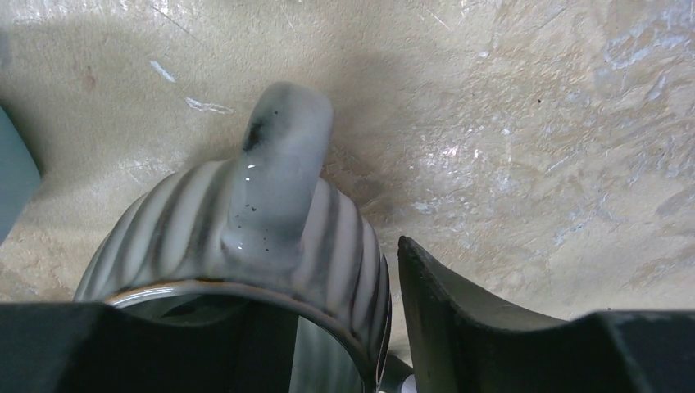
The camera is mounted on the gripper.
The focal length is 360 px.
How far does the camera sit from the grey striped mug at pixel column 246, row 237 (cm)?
The distance between the lens and the grey striped mug at pixel column 246, row 237 is 8.0 centimetres.

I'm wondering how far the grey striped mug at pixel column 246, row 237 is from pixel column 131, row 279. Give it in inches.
The 3D distance between pixel column 131, row 279 and the grey striped mug at pixel column 246, row 237 comes to 1.1 inches.

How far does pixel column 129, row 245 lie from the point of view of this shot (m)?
Relative to the camera, pixel column 129, row 245 sits at a depth of 0.087 metres.

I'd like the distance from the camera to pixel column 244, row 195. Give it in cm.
The depth of pixel column 244, row 195 is 7.7 centimetres.

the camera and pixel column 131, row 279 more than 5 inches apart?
no

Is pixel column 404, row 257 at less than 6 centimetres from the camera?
no

